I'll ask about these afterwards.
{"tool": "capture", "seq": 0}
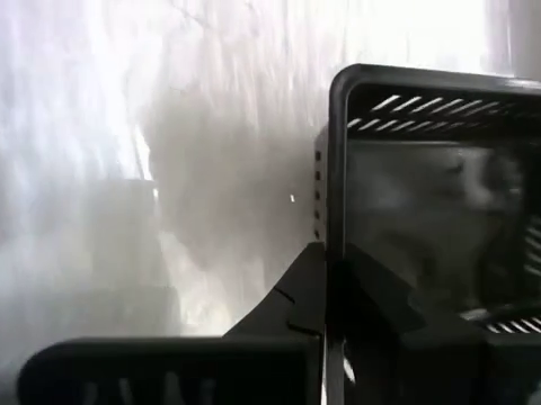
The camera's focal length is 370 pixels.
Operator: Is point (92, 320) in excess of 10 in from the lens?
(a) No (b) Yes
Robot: a
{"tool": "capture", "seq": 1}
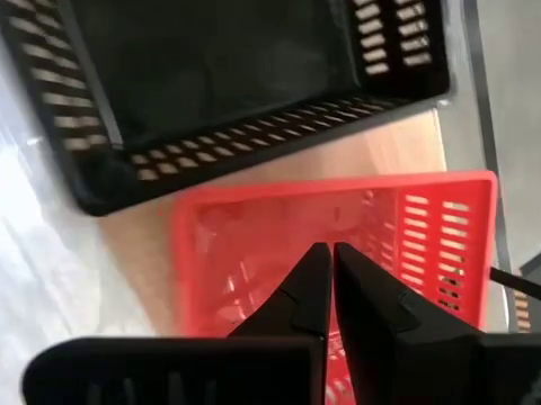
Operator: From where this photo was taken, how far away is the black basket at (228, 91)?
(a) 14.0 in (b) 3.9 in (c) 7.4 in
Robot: c
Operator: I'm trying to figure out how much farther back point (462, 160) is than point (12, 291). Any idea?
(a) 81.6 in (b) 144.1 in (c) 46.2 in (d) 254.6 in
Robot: c
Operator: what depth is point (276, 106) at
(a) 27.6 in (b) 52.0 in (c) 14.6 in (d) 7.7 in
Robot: d
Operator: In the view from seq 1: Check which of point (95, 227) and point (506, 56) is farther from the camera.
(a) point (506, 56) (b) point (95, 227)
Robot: a
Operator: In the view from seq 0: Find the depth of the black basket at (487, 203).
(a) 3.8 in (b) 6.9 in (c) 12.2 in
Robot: b
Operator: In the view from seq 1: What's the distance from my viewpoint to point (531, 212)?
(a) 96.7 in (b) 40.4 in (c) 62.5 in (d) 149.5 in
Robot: c
